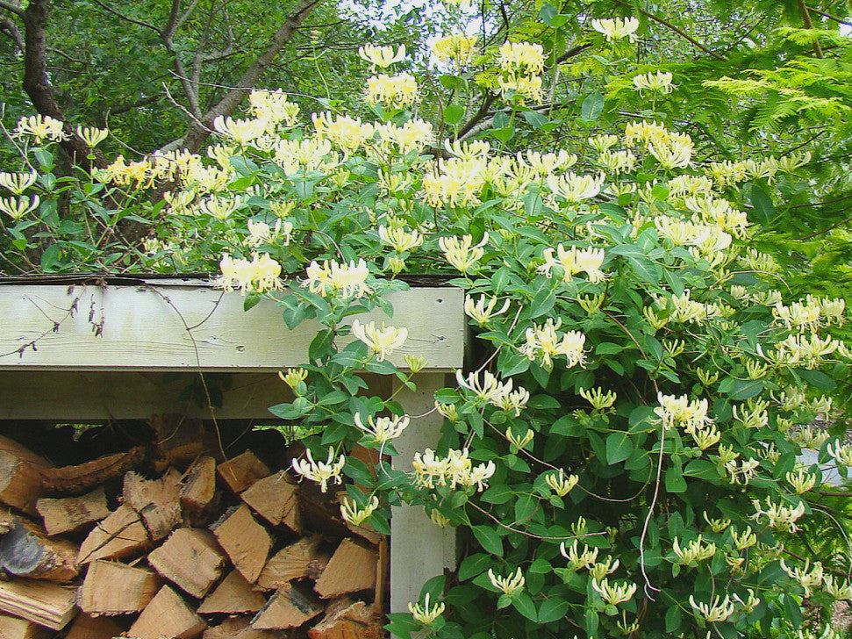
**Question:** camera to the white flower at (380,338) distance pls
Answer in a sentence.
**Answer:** From the look of it, the white flower at (380,338) is 5.1 ft from the camera.

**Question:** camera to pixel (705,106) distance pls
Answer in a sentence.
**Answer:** From the look of it, pixel (705,106) is 6.6 ft from the camera.

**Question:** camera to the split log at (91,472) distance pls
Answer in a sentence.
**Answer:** From the look of it, the split log at (91,472) is 6.7 ft from the camera.

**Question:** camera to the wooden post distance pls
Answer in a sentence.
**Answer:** From the look of it, the wooden post is 5.8 ft from the camera.

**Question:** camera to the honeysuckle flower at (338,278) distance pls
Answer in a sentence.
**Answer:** From the look of it, the honeysuckle flower at (338,278) is 5.1 ft from the camera.

